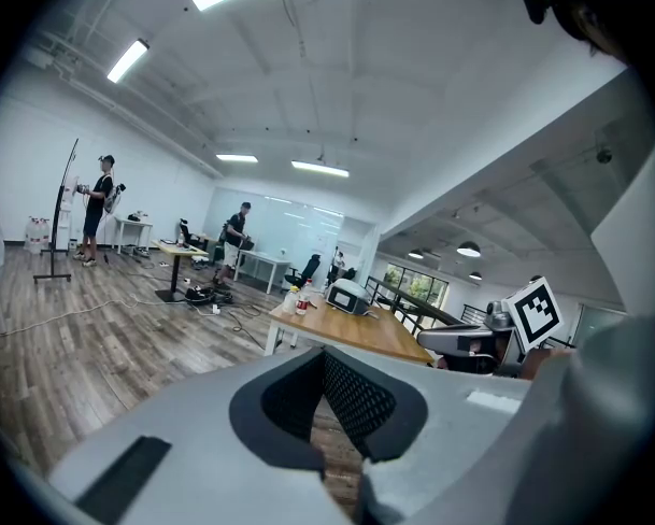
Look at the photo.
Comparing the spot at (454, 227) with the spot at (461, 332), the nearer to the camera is the spot at (461, 332).
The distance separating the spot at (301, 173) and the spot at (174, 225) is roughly 4.0 meters.
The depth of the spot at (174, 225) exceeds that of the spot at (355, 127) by 0.9 meters.
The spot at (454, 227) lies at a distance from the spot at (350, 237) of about 3.4 meters.
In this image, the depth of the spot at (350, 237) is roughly 4.6 meters.
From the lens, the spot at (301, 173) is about 4.3 meters away.
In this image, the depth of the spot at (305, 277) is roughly 3.8 meters.
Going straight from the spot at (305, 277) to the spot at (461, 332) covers 3.7 meters.
